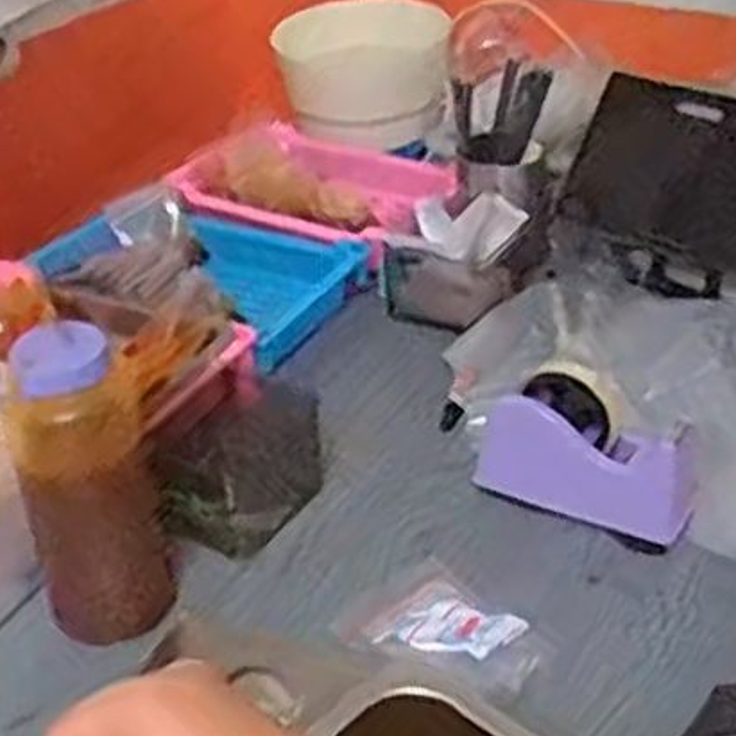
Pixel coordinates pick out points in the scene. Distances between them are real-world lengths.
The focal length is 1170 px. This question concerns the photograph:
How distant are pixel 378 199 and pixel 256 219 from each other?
0.502ft

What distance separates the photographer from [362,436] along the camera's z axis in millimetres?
1050

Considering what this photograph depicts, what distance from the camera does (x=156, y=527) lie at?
86.3cm

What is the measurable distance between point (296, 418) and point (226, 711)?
1.754 ft

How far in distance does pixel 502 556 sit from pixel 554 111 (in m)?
0.533

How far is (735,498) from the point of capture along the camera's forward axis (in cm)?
89.3

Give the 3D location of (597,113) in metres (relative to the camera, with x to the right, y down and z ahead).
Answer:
(0.225, -0.249, 1.123)

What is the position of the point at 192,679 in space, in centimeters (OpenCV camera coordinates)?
(-5.7, 10.1, 39.0)

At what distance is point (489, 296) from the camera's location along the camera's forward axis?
3.524 ft

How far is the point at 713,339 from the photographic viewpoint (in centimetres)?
103.5

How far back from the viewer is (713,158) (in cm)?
107.8

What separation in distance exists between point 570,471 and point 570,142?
1.385 ft

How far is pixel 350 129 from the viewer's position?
1357 mm

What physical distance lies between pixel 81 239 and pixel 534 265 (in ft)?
1.535

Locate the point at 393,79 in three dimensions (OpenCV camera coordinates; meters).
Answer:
(0.031, -0.347, 1.388)

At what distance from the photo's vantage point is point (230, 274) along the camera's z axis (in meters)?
1.202

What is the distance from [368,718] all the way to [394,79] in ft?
3.000

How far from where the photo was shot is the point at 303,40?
139.5cm
